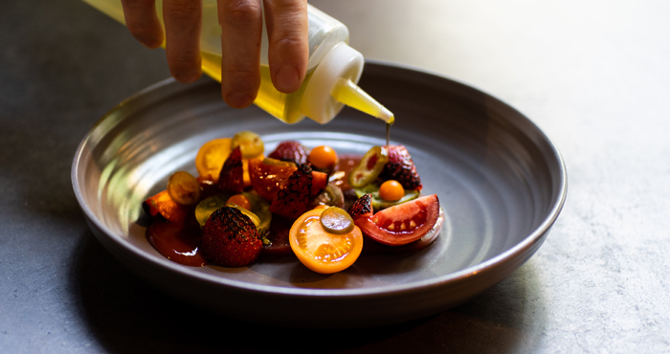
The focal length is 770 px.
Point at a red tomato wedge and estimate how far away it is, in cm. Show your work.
Pixel: (402, 221)
Edge pixels: (363, 232), (438, 210)
Size in pixels = √((438 - 363)² + (232 - 210)²) = 78 px
Physical size ≈ 3.9 cm
Depth = focal length · physical size / size in pixels = 770 · 3.9 / 78 = 38.5 cm
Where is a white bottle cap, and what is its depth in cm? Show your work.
Pixel: (328, 80)
Edge pixels: (310, 118), (350, 47)
Size in pixels = √((350 - 310)² + (118 - 47)²) = 81 px
Physical size ≈ 3.9 cm
Depth = focal length · physical size / size in pixels = 770 · 3.9 / 81 = 37.1 cm
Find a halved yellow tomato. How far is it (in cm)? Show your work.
Pixel: (323, 244)
Edge pixels: (290, 231), (357, 258)
Size in pixels = √((357 - 290)² + (258 - 231)²) = 72 px
Physical size ≈ 3.4 cm
Depth = focal length · physical size / size in pixels = 770 · 3.4 / 72 = 36.4 cm
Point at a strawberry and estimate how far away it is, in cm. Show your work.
Pixel: (231, 238)
Edge pixels: (208, 218), (255, 260)
Size in pixels = √((255 - 208)² + (260 - 218)²) = 63 px
Physical size ≈ 2.9 cm
Depth = focal length · physical size / size in pixels = 770 · 2.9 / 63 = 35.4 cm
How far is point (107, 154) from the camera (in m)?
0.412
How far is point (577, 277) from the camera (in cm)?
37.0
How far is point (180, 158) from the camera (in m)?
0.449
